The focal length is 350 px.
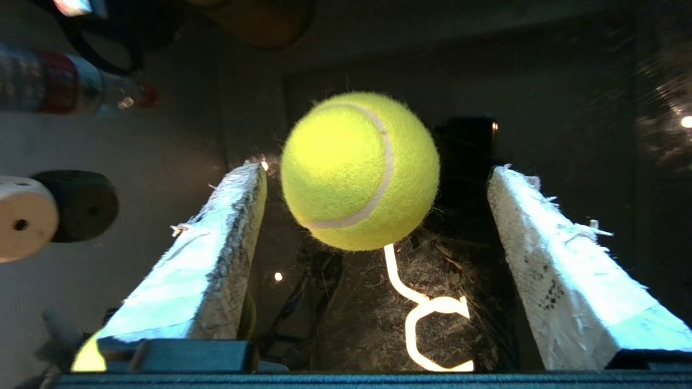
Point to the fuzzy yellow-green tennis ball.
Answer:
[359,170]

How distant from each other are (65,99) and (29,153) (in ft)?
0.20

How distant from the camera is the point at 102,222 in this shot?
0.873 feet

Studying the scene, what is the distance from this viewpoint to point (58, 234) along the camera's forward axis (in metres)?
0.26

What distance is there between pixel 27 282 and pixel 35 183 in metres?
0.11

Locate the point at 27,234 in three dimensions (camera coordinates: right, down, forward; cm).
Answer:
(-21.6, 2.6, 23.5)

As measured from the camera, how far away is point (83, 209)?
0.26 metres

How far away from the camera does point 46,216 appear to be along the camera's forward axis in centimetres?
24.4

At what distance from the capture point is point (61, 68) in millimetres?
265

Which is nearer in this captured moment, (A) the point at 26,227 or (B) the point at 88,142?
(A) the point at 26,227

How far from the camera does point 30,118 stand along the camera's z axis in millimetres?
278

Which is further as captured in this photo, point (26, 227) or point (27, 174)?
point (27, 174)

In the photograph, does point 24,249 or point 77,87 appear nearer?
point 24,249

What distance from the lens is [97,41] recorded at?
25.2 centimetres

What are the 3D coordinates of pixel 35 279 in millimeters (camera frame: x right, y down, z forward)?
(-260, 69, 289)

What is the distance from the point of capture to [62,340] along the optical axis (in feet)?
0.93

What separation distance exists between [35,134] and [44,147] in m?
0.01

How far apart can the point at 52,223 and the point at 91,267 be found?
45 millimetres
